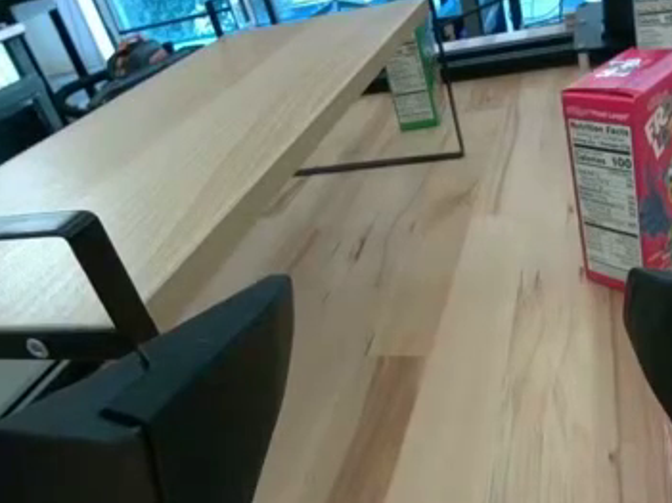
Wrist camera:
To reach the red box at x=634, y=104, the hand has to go right.
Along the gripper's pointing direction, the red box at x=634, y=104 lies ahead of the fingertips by nineteen centimetres.
